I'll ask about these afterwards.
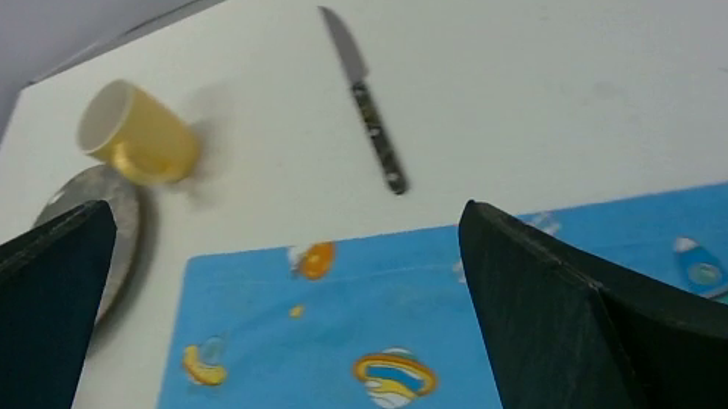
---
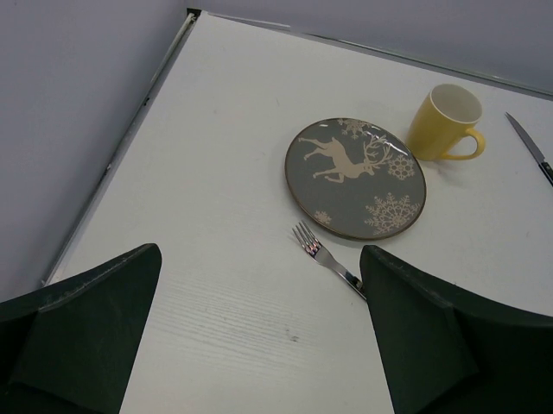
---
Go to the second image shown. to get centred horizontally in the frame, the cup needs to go left.
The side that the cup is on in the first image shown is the left.
